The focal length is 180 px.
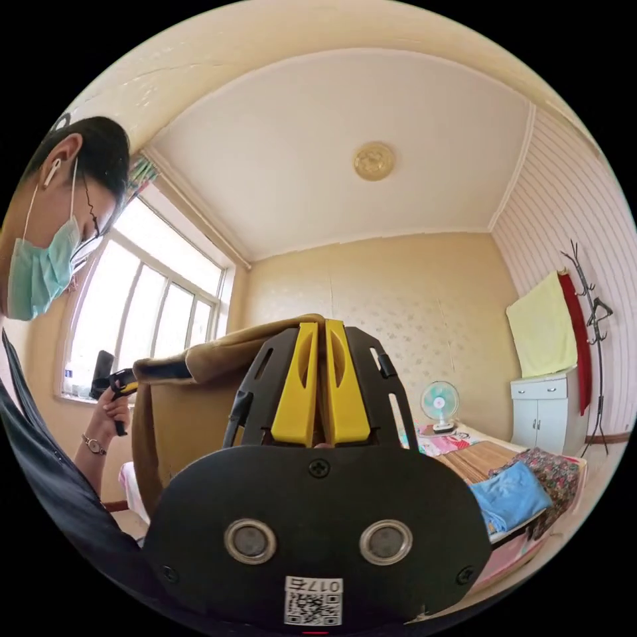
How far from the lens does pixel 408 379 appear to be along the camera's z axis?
1.916 meters

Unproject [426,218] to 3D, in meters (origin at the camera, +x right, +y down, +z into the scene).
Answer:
(1.527, -1.480, 2.105)

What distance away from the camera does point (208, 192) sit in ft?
5.890

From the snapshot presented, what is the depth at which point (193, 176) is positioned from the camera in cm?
151.2

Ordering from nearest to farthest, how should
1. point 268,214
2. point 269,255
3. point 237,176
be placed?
point 237,176
point 268,214
point 269,255

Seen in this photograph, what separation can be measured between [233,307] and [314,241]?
1.626 metres

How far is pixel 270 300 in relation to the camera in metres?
2.776

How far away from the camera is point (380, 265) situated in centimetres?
242.3

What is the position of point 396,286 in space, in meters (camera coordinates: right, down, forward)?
(1.014, -0.481, 2.265)

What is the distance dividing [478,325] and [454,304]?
418 millimetres

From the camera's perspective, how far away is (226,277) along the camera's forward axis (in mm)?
2833

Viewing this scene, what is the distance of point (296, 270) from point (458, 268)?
2391 millimetres

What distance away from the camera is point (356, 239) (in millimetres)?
2676

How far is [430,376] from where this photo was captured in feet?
6.061

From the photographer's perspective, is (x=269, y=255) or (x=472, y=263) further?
(x=269, y=255)

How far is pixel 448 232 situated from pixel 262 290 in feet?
10.177

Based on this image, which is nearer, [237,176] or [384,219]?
[237,176]

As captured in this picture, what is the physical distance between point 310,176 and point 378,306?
1.779 metres

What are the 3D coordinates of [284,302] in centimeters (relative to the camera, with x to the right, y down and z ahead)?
(-50.5, -32.0, 268.8)

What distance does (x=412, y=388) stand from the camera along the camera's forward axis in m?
1.870

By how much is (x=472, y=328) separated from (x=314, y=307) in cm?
207.0

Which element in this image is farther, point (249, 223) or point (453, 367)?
point (249, 223)

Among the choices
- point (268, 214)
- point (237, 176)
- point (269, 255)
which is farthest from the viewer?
point (269, 255)
